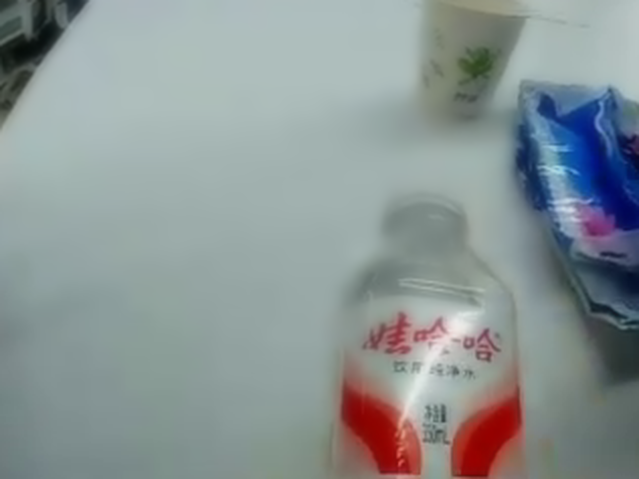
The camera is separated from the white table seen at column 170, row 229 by 8.4 inches.
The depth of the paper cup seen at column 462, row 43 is 9.0 inches.
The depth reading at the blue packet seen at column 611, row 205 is 7.2 inches.
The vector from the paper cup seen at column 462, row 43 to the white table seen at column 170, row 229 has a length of 7.6 inches.
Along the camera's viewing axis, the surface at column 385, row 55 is 13.4 inches out.
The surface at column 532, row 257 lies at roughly 7.6 inches from the camera.
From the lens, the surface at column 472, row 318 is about 4.1 inches away.
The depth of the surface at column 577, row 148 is 8.3 inches.
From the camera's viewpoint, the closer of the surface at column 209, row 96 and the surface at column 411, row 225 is the surface at column 411, row 225.
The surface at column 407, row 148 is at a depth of 9.8 inches.
